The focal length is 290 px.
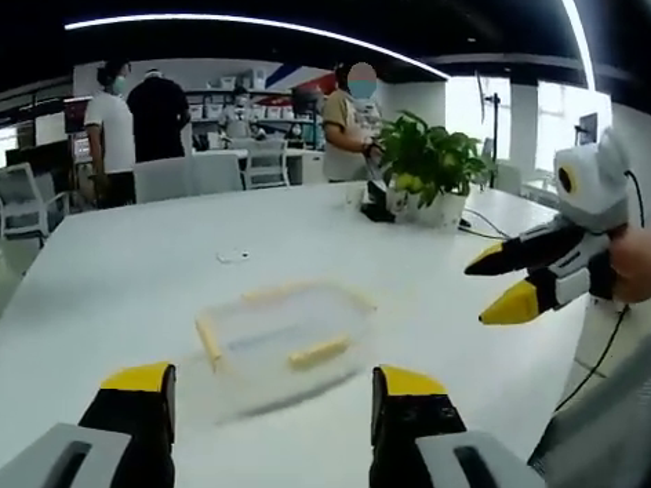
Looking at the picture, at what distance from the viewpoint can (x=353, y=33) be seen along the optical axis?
412.9 centimetres

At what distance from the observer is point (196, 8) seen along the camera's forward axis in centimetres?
272.5

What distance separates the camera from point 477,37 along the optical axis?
366.8 centimetres

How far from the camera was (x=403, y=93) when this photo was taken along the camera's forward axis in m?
6.181

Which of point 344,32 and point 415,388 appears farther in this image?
point 344,32

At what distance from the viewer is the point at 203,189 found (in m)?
1.120

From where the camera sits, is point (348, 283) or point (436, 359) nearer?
point (436, 359)

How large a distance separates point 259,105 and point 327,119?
4.420 meters

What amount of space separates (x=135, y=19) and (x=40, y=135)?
2.882 meters

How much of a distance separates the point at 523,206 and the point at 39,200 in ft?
10.360

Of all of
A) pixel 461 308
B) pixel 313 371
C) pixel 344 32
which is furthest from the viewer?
pixel 344 32

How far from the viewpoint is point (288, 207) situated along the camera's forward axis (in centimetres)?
93.6

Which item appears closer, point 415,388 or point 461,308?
point 415,388

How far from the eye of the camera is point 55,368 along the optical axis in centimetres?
21.7

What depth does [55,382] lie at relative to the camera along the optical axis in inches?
7.88

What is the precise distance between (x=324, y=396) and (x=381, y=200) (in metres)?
0.795

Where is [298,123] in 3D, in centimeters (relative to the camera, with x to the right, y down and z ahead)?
(-41.3, -206.7, 470.0)

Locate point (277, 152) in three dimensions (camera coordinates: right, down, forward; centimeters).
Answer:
(-54.9, -109.6, 333.4)

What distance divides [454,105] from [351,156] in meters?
5.284

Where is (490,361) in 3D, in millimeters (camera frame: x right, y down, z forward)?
(229, 157, 326)

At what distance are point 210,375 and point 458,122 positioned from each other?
6.620 metres

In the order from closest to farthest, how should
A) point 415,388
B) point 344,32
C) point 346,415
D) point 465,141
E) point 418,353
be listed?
point 415,388
point 346,415
point 418,353
point 465,141
point 344,32

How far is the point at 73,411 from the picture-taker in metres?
0.179
